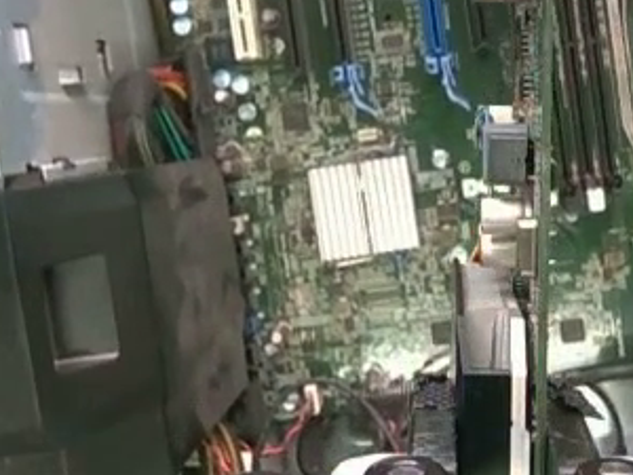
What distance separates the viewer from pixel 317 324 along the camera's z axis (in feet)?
1.269

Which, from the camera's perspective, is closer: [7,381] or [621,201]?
[7,381]

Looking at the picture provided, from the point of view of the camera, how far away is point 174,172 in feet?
1.006

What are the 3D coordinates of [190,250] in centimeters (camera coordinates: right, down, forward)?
(-4.4, 0.4, 30.9)

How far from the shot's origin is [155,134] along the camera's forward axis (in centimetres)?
32.6

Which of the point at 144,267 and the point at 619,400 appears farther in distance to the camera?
the point at 619,400

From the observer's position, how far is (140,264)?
10.63 inches

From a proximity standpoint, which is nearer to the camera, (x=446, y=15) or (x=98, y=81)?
(x=98, y=81)

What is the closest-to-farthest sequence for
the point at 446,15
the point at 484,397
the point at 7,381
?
the point at 484,397 → the point at 7,381 → the point at 446,15

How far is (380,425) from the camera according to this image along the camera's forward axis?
1.246 ft

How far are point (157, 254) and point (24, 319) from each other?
4.6 centimetres

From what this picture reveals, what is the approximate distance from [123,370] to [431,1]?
0.195 meters

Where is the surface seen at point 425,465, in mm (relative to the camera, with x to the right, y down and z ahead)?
(14, 30, 112)

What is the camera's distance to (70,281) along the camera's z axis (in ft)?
0.843

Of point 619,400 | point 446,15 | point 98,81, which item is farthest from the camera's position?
point 619,400

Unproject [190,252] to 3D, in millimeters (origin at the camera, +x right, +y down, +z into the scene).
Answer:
(-43, 5, 309)

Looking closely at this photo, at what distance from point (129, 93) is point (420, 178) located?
0.422ft

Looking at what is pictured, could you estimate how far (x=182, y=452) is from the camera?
0.963 ft

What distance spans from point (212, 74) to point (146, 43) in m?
0.030

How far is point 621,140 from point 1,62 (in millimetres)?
247

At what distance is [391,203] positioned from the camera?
366mm

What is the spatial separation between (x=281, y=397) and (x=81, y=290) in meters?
0.156

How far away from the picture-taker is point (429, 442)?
12.7cm
